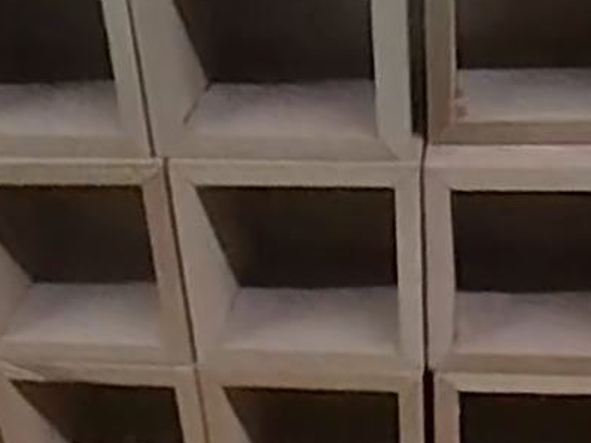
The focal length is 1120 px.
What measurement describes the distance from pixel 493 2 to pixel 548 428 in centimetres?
13.6

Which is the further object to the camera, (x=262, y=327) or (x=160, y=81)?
(x=262, y=327)

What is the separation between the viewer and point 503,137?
27.1 cm

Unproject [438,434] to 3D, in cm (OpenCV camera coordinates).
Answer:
(3.9, 5.8, 30.3)

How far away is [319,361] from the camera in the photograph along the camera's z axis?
0.288m

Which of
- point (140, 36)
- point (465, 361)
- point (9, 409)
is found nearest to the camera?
point (140, 36)

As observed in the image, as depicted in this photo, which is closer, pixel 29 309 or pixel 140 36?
pixel 140 36

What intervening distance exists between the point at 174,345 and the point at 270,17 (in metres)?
0.091

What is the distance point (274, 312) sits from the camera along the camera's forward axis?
12.31 inches

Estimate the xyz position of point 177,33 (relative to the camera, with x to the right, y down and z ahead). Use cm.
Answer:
(-2.8, -4.5, 27.2)

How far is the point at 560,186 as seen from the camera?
0.263m

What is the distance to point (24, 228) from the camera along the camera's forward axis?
32.6cm

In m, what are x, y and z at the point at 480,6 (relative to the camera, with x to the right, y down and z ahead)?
(0.052, -0.060, 0.317)

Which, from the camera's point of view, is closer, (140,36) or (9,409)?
(140,36)

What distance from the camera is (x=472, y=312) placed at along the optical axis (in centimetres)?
30.5

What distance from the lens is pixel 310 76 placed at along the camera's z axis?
30.8 centimetres

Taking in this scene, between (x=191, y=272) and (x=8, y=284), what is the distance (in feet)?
0.194

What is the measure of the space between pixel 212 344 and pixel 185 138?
0.060 m

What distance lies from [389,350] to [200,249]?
0.055m

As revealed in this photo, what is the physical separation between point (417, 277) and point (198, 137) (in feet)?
0.209

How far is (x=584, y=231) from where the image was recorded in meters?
0.329

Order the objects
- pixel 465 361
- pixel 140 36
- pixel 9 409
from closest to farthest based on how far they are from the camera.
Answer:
pixel 140 36
pixel 465 361
pixel 9 409

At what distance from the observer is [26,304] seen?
0.331 meters
